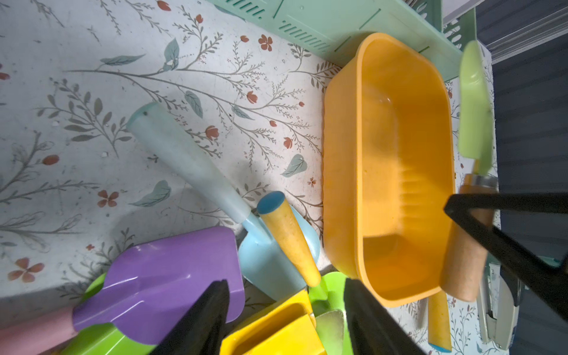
Input: Is the wooden handle seen at (466, 254) positioned to the left or right of the gripper in this frame? Use a full sentence.
Output: To line up with the wooden handle seen at (466, 254), the gripper must shift right.
Input: What lateral offset do the fingertips have to make up to be aligned with the purple shovel seen at (160, 275)? Use a full sentence.
Output: To line the gripper up with the purple shovel seen at (160, 275), it needs to move 3.2 in left.
Input: Forward distance along the tool axis, fingertips to the purple shovel seen at (160, 275)? Use a full sentence.
Output: In the pointing direction, the distance still to close between the jaws and the purple shovel seen at (160, 275) is 1.1 in.
Input: How far should I advance the hand so its fingertips are level with the wooden handle seen at (466, 254)? Use a full sentence.
Output: The approach-axis offset between the TCP and the wooden handle seen at (466, 254) is 1.9 in.
